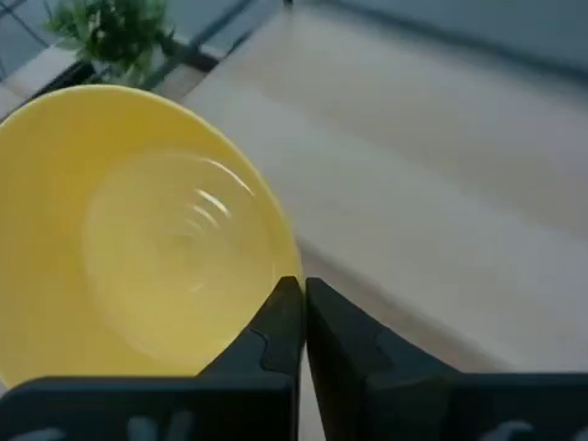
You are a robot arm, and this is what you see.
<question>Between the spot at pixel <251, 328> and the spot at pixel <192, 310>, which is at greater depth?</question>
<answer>spot at pixel <192, 310></answer>
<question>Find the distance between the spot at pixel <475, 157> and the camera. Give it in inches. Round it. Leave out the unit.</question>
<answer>11</answer>
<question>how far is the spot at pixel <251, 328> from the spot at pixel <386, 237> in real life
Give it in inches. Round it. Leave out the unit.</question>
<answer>7</answer>
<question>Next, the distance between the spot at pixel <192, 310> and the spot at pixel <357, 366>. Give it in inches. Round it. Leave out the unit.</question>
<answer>4</answer>
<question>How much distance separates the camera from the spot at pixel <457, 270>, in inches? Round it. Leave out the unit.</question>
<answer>9</answer>
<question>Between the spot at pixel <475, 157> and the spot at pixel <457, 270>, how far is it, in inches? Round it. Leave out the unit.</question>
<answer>3</answer>
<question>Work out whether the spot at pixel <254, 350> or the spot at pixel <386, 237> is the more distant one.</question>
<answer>spot at pixel <386, 237></answer>
